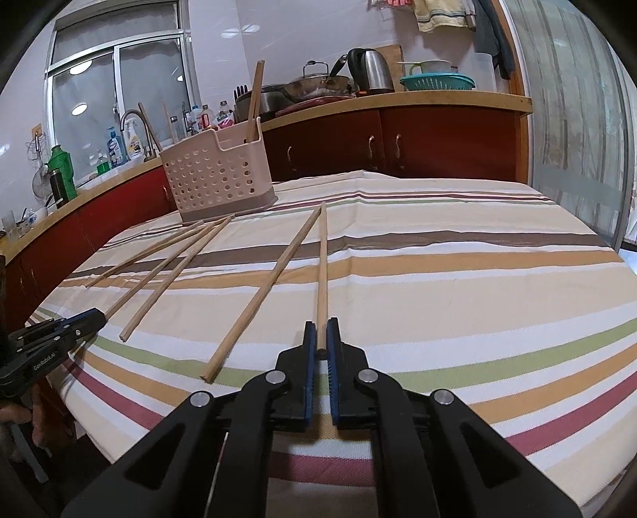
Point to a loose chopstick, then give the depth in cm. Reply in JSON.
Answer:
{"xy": [263, 295], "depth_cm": 17.2}

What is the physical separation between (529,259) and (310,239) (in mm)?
204

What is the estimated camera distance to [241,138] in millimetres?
347

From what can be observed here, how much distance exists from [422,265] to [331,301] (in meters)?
0.07

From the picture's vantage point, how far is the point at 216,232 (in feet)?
1.02

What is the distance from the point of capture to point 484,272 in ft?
0.48

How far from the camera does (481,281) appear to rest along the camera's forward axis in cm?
14.0

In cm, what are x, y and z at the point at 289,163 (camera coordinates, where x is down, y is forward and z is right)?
(-40.9, 88.2, -11.8)

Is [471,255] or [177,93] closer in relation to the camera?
[471,255]

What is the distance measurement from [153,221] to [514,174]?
92.5 centimetres

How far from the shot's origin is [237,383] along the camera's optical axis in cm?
11.1

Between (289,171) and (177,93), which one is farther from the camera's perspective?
(177,93)

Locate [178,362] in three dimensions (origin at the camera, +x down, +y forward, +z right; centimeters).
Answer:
(5.8, 12.7, -8.9)

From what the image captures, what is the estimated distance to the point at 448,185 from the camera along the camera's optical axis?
330 mm

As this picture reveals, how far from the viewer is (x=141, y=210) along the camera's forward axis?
0.74 meters

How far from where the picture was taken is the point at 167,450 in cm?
4.6

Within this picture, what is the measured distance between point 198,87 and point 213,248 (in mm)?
1658

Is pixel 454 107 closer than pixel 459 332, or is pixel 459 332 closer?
pixel 459 332
